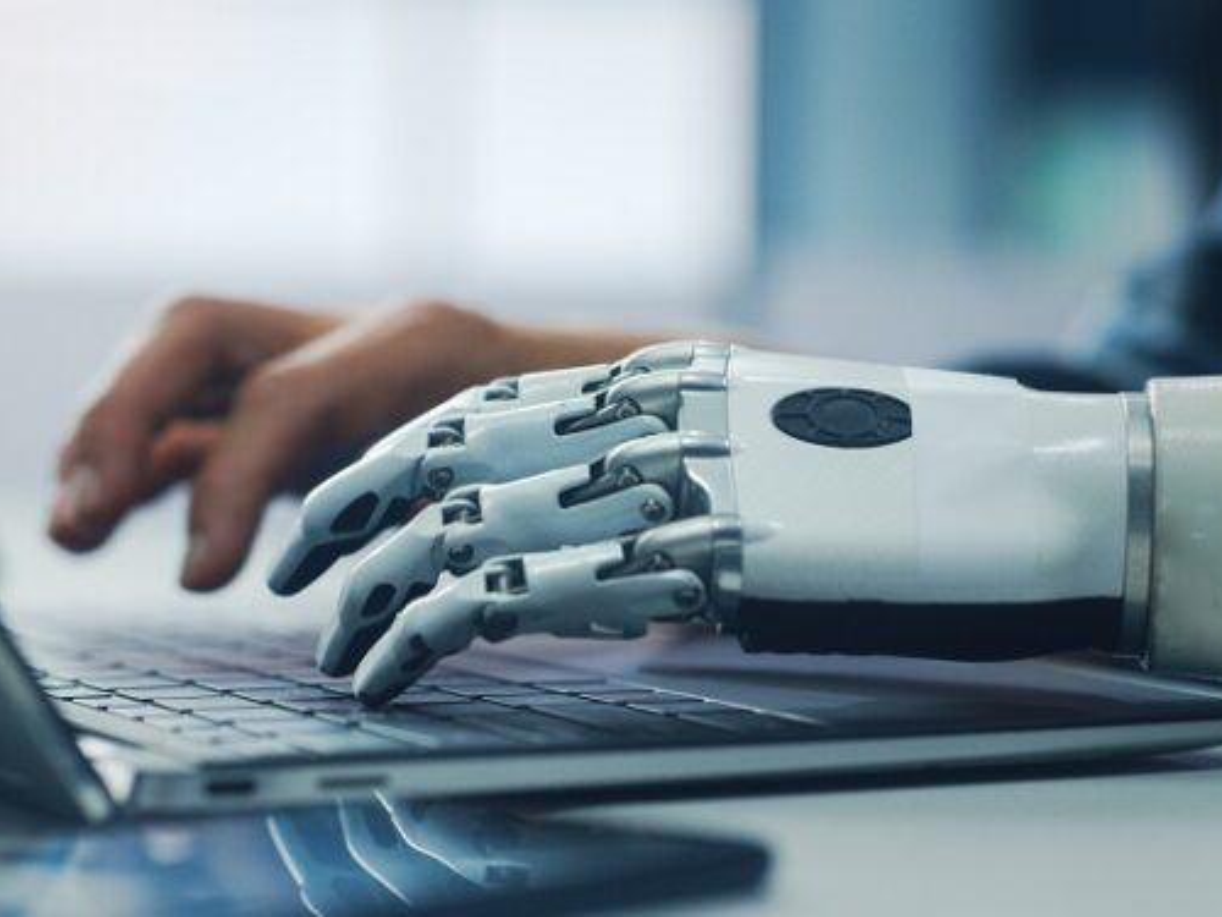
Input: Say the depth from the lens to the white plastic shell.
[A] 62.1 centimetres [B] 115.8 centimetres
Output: [A] 62.1 centimetres
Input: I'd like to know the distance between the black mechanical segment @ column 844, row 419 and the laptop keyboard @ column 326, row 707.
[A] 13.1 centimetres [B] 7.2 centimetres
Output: [A] 13.1 centimetres
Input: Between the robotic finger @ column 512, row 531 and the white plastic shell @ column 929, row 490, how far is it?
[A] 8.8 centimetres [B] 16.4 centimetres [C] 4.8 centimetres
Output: [A] 8.8 centimetres
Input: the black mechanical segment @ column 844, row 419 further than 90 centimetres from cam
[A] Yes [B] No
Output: [B] No
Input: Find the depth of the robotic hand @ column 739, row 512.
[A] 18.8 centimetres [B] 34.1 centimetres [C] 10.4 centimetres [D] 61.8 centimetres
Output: [D] 61.8 centimetres
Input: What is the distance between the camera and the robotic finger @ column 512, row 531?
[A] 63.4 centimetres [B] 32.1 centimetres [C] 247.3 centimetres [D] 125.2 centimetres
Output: [A] 63.4 centimetres
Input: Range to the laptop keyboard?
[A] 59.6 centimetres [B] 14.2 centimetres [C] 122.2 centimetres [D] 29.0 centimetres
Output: [A] 59.6 centimetres
